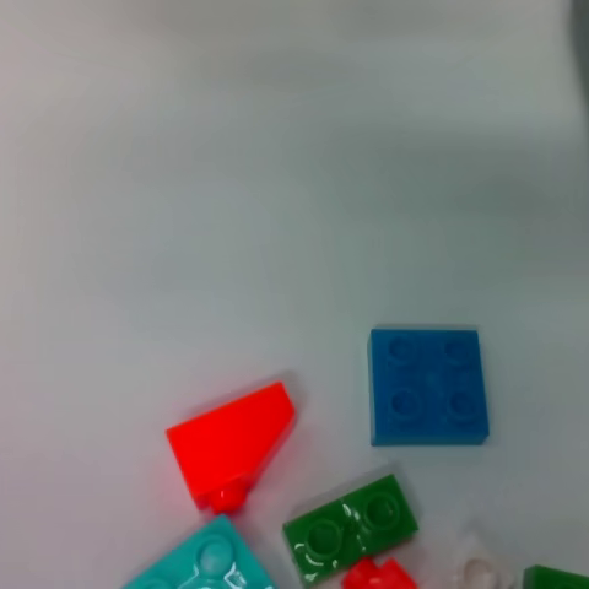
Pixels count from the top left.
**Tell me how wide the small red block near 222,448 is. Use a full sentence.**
Width-wise, the small red block near 222,448 comes in at 2.5 cm.

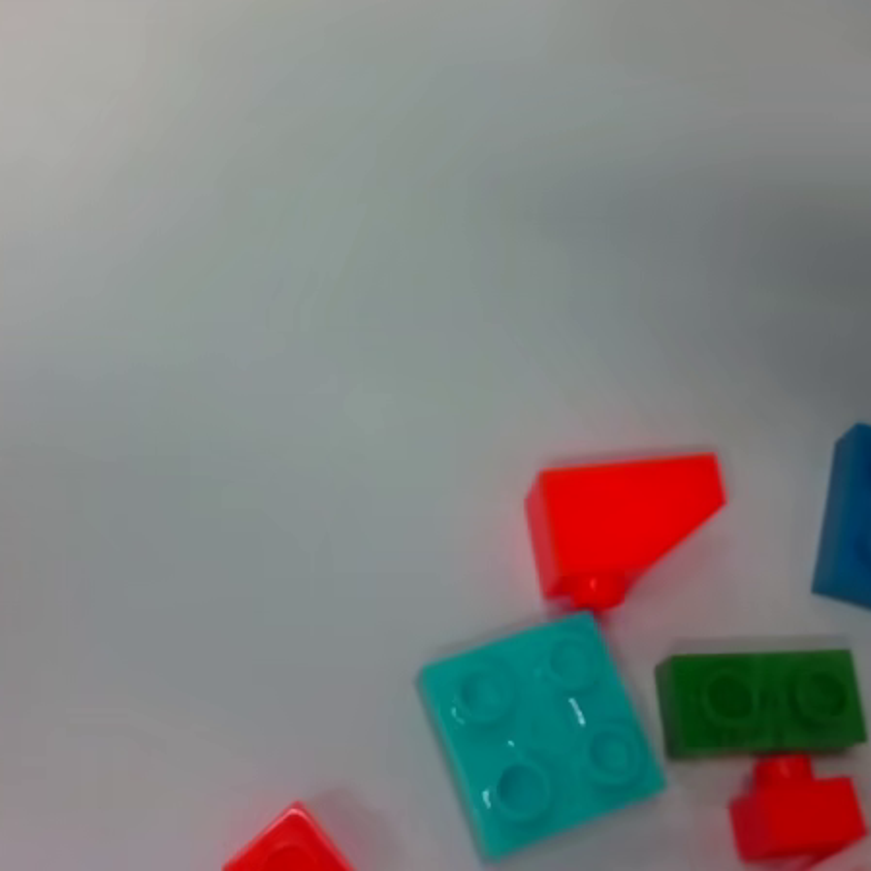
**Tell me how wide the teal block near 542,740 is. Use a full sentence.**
Width-wise, the teal block near 542,740 comes in at 3.0 cm.

